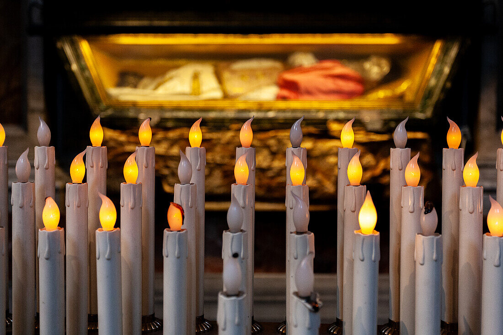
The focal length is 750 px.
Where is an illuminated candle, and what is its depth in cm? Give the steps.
Position in the image: (341, 185)
Endpoints: (338, 327), (353, 118)
Span in the image = √((353 - 338)² + (327 - 118)²) = 210 px
Physical span ≈ 22.8 cm
Distance from the camera = focal length · physical span / span in the image = 750 · 22.8 / 210 = 81.4 cm
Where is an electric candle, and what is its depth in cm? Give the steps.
Position in the image: (451, 225)
Endpoints: (449, 327), (452, 122)
Span in the image = √((452 - 449)² + (327 - 122)²) = 205 px
Physical span ≈ 22.0 cm
Distance from the camera = focal length · physical span / span in the image = 750 · 22.0 / 205 = 80.5 cm
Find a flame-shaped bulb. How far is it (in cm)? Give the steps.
Position in the image: (107, 213)
Endpoints: (104, 195), (109, 231)
Span in the image = √((109 - 104)² + (231 - 195)²) = 36 px
Physical span ≈ 3.4 cm
Distance from the camera = focal length · physical span / span in the image = 750 · 3.4 / 36 = 70.8 cm
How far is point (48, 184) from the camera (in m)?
0.820
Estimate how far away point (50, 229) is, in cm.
72.4
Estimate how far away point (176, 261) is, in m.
0.702
